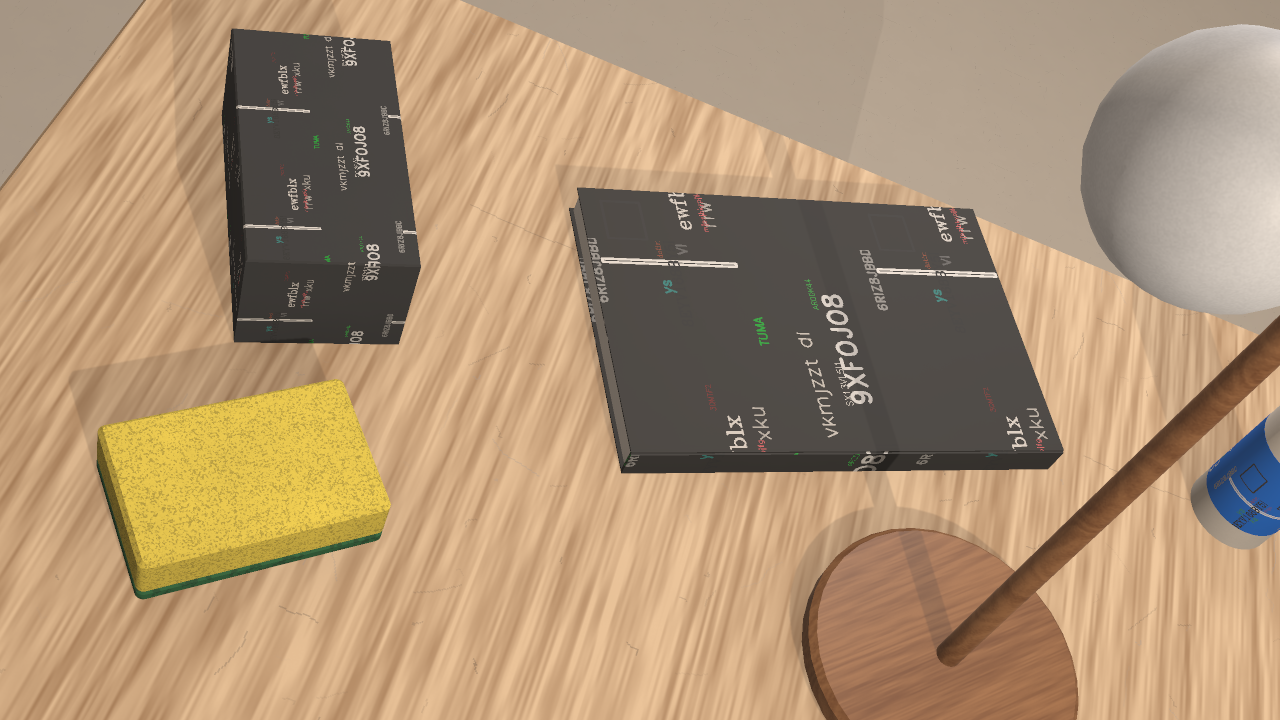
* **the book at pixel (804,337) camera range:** 0.783m
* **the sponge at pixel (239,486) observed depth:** 0.631m
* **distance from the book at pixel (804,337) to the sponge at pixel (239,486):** 0.295m
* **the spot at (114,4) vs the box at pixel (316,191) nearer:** the box at pixel (316,191)
